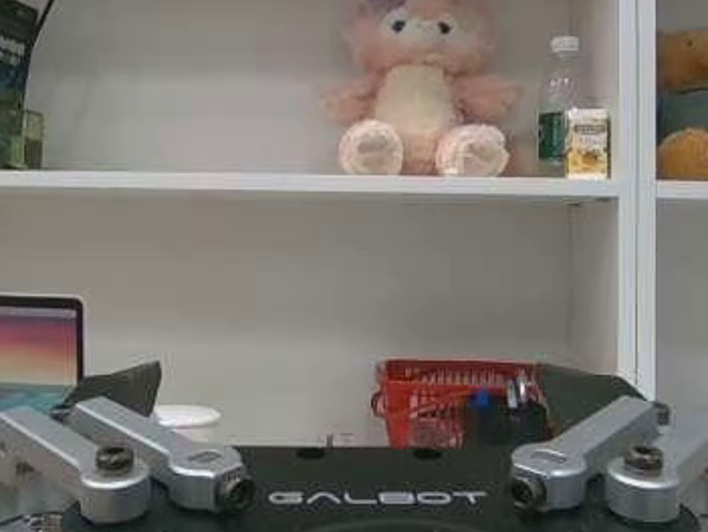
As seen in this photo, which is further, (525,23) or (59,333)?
(525,23)

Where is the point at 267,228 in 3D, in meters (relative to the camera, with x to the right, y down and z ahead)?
(-0.122, -0.053, 1.101)

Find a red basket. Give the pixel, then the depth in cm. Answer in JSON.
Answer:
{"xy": [452, 400], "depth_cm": 90.6}

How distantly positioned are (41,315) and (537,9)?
29.74 inches

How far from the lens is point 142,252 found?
111.0 centimetres

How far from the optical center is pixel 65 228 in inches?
43.83

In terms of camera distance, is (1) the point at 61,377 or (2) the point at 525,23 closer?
(1) the point at 61,377

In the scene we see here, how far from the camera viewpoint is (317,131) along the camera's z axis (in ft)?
3.582

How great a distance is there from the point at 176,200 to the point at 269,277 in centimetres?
17.1

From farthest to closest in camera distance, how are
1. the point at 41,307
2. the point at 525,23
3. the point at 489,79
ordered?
the point at 525,23, the point at 489,79, the point at 41,307

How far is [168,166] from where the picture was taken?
3.618 ft

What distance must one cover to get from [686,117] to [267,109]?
54.0 centimetres

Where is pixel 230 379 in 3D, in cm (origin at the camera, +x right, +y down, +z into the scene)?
(-17.3, 15.7, 110.9)

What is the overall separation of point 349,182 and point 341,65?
0.995 ft

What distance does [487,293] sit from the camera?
109.0 centimetres

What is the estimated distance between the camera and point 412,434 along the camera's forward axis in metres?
0.920

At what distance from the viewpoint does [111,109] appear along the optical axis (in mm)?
1103

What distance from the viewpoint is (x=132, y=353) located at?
1.109 m
